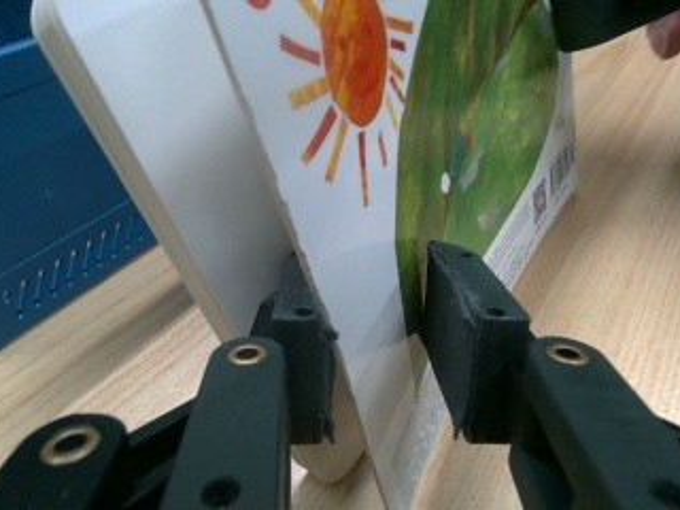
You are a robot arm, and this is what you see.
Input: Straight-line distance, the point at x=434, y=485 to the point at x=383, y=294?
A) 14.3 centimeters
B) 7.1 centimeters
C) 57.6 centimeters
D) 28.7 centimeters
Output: B)
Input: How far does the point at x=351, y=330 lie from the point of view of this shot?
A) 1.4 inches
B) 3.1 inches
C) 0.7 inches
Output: B)
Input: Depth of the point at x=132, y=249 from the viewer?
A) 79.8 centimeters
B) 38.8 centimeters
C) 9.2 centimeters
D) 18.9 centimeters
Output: D)
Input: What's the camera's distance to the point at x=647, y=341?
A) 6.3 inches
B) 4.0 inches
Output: A)
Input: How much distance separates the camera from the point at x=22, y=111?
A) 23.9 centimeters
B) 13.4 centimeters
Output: B)
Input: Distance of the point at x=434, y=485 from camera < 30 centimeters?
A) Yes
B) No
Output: A)
